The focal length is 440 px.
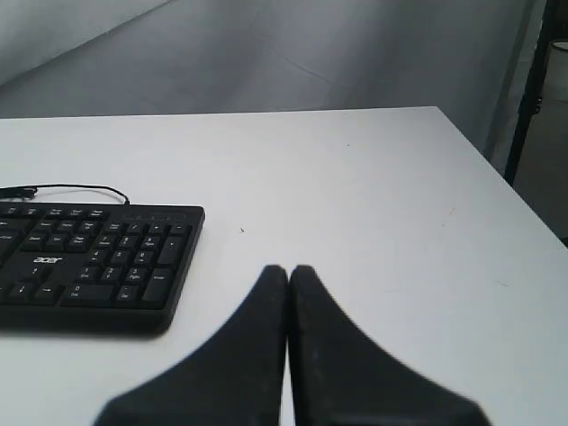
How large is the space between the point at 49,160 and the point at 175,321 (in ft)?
1.059

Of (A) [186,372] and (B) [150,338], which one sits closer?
(A) [186,372]

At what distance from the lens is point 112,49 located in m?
0.814

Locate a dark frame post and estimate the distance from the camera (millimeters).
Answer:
[527,87], 888 millimeters

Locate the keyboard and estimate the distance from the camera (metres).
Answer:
(95, 265), 0.358 metres

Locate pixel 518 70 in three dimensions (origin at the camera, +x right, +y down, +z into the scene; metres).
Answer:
(0.477, -0.289, 0.900)

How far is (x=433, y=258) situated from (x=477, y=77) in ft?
2.104

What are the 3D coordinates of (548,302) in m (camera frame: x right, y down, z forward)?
(0.211, 0.071, 0.360)

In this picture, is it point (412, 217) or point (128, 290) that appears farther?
point (412, 217)

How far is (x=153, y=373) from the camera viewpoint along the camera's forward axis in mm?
308

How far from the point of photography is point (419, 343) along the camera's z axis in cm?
32.8

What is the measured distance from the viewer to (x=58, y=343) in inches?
12.82

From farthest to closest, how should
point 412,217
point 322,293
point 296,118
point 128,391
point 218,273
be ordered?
point 296,118, point 412,217, point 218,273, point 128,391, point 322,293

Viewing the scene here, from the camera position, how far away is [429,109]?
696mm

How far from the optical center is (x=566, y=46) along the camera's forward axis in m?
2.766

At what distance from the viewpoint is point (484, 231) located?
1.432ft

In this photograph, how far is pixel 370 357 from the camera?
0.072 m

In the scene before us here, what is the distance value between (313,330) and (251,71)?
33.29 inches

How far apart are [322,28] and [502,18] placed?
1.120 ft
